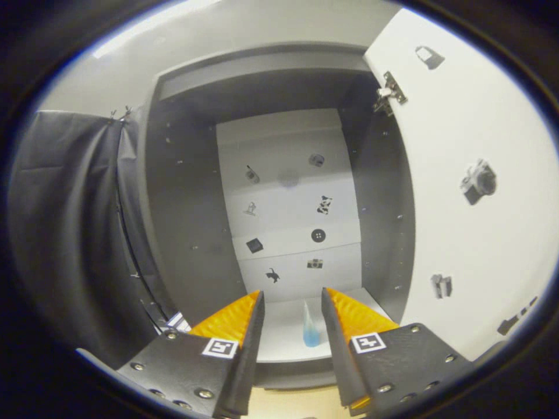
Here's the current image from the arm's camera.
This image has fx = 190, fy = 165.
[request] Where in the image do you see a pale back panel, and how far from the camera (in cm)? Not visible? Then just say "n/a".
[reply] [287, 203], 50 cm
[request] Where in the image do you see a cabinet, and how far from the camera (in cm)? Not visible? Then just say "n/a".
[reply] [188, 233], 30 cm
